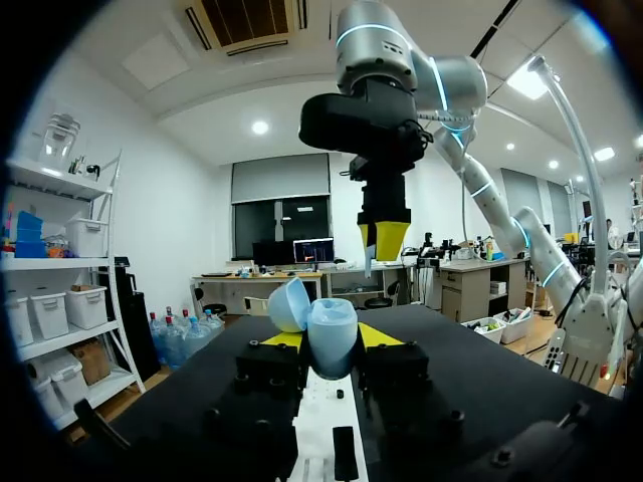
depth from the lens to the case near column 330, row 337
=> Somewhere near 0.091 m.
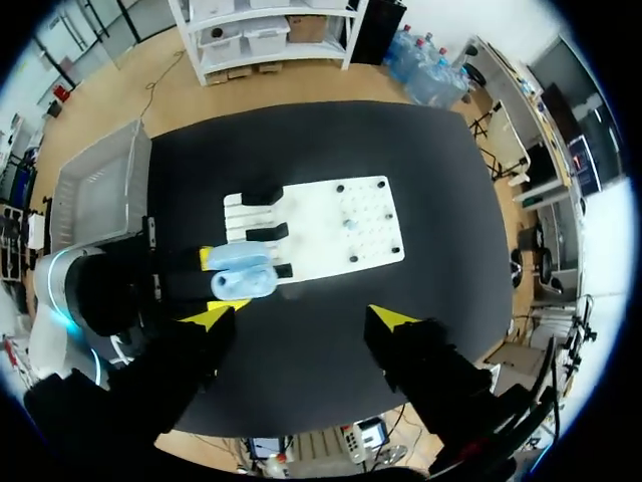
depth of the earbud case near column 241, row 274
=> Somewhere near 0.149 m.
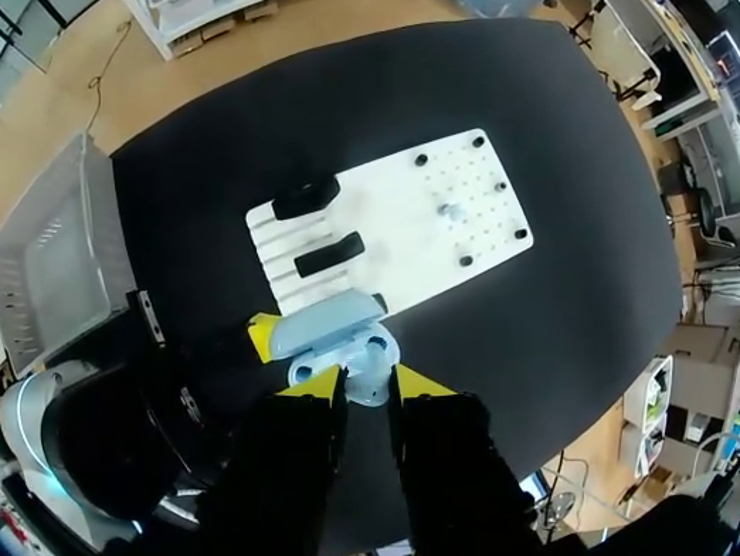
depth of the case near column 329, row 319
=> Somewhere near 0.112 m.
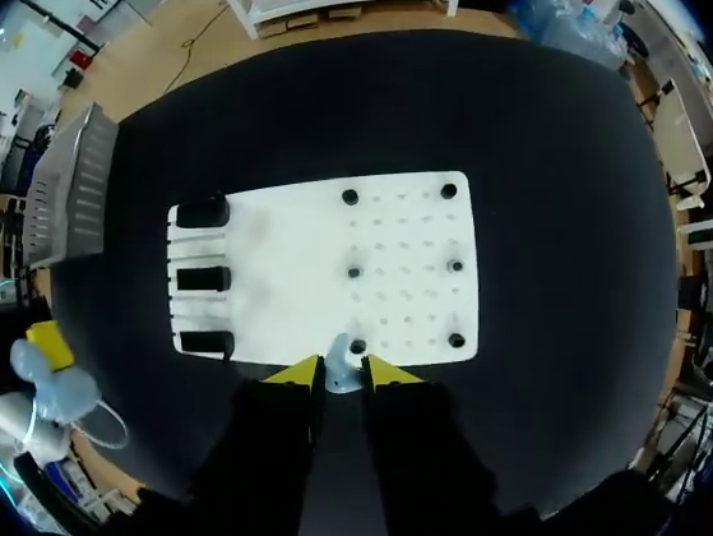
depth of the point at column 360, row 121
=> Somewhere near 0.220 m.
